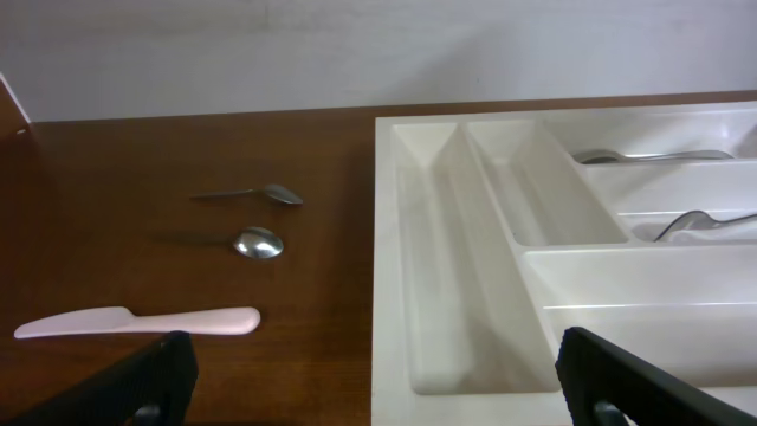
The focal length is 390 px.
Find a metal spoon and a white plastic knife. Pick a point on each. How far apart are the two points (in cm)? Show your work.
Metal spoon: at (258, 244), depth ≈ 32.7 cm
White plastic knife: at (101, 320), depth ≈ 27.9 cm
Gap in the image plane ≈ 11.4 cm
Depth gap = 32.7 - 27.9 = 4.8 cm
Distance = √(gap in the image plane² + depth gap²) = √(11.4² + 4.8²) = 12.4 cm
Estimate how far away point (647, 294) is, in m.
0.264
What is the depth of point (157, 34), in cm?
52.0
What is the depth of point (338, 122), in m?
0.538
